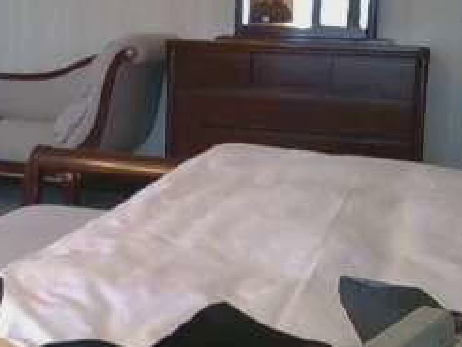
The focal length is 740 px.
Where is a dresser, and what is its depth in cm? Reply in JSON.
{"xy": [310, 94], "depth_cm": 318.5}
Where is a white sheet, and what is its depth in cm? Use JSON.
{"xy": [256, 229], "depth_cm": 113.0}
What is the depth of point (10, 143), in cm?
343.6
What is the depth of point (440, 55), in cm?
340.2
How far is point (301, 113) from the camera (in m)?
3.207
